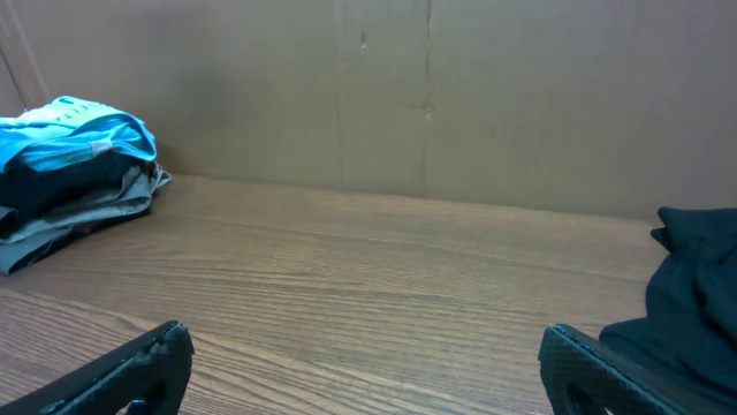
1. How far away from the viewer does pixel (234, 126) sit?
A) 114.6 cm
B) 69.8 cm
B)
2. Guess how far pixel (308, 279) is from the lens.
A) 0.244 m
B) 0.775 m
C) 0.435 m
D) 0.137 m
C)
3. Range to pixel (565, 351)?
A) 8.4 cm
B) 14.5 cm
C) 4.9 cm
A)
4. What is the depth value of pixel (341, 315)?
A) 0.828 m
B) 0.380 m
B)
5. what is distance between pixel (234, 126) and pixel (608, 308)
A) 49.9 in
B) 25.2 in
B)
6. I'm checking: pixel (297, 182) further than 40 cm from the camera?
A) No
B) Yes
B)
